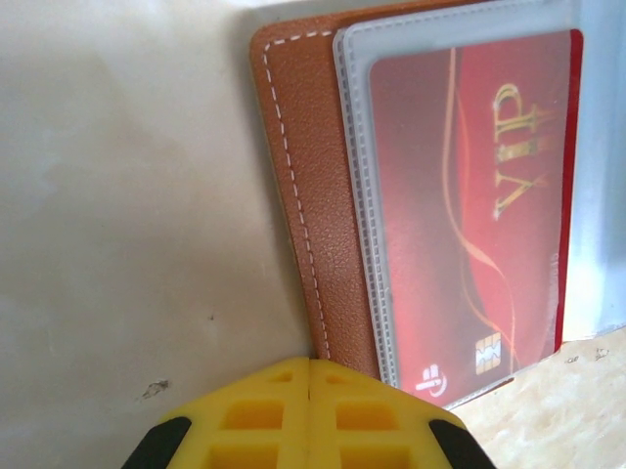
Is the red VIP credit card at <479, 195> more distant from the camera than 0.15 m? No
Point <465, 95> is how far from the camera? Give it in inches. Roughly 3.0 in from the viewpoint.
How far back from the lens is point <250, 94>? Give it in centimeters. It's roughly 7.2 cm from the lens.
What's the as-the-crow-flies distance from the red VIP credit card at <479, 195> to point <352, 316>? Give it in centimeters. They're about 3.9 cm apart.
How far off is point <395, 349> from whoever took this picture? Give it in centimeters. Looks like 9.0 cm.
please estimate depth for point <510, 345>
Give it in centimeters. It's 10.4 cm away.
